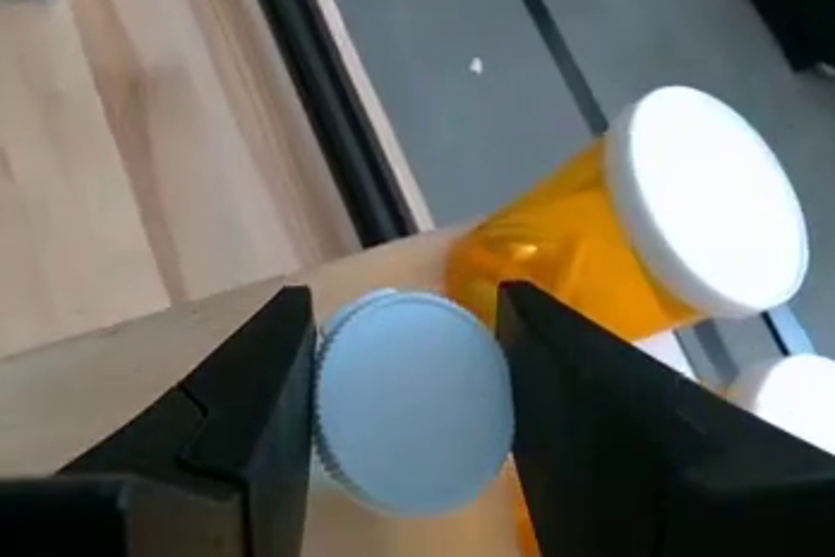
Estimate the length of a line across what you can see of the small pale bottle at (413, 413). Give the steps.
Actual size ≈ 2.7 cm
Opposite edges: (413, 291), (413, 517)
Size in the image = 517 − 291 = 226 px
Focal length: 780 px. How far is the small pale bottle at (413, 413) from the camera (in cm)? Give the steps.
Distance = focal length × actual size / size in the image = 780 × 2.7 / 226 = 9.3 cm
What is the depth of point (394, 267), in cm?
18.7
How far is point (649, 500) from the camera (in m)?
0.062
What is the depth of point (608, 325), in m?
0.154
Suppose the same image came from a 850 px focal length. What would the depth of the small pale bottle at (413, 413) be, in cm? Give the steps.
Distance = focal length × actual size / size in the image = 850 × 2.7 / 226 = 10.2 cm
